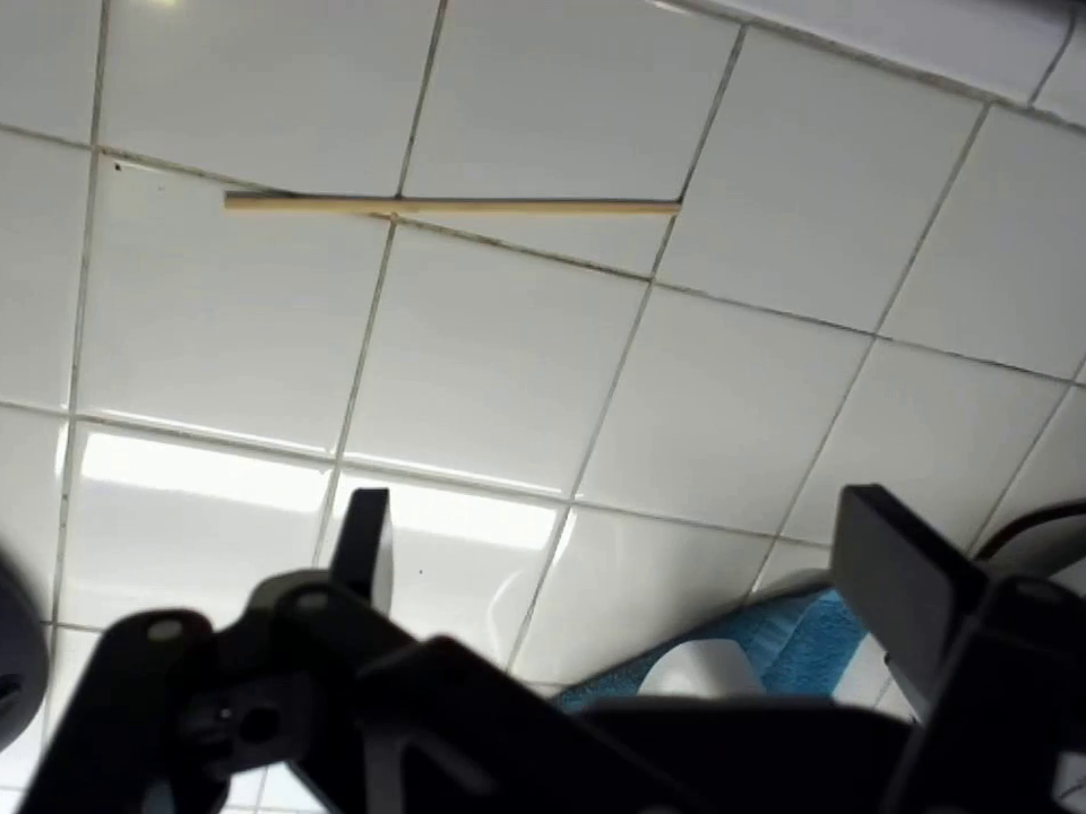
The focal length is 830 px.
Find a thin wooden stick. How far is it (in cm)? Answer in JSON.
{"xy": [456, 206], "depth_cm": 32.5}
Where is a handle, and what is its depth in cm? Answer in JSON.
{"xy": [704, 668], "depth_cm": 36.5}
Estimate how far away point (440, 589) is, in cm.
40.6
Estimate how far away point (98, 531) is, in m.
0.372
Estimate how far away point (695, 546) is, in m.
0.410
